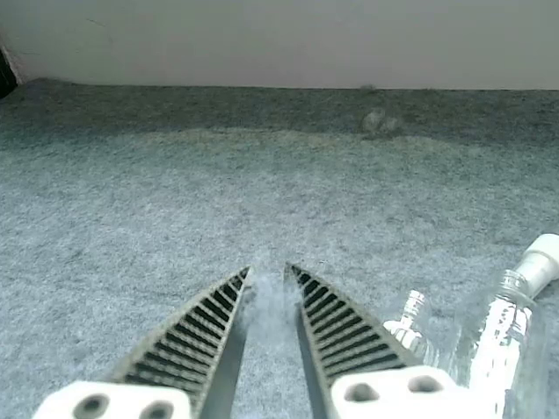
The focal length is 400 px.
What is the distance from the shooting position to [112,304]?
10.00 inches

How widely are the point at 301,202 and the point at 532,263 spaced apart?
0.509ft

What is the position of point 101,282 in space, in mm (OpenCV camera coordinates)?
(-120, 49, 268)

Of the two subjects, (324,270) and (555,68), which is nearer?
(324,270)

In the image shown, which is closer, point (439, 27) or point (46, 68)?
point (439, 27)

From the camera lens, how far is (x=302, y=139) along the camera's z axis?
376 millimetres

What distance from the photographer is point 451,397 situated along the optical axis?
0.070m

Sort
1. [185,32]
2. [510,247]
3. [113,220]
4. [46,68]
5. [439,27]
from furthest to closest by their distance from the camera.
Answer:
[46,68]
[185,32]
[439,27]
[113,220]
[510,247]

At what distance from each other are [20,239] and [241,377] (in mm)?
214

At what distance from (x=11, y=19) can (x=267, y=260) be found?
466mm

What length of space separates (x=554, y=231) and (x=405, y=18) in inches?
9.50

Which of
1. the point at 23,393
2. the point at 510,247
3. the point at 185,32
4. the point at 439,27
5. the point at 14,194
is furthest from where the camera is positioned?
the point at 185,32

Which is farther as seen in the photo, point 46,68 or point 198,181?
point 46,68

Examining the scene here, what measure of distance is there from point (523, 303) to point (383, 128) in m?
0.206

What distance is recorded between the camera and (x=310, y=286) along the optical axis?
12.0 cm

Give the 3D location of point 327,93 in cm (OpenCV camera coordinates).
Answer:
(5.3, -12.8, 43.7)

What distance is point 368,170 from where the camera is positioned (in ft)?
1.087

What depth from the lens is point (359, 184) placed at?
1.050 feet

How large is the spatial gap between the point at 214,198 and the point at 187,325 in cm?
22.8

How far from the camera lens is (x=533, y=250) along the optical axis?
233 millimetres

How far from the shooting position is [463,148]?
1.123 feet

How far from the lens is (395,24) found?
1.282ft

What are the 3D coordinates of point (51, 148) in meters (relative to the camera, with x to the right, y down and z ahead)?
(-0.230, -0.062, 0.402)
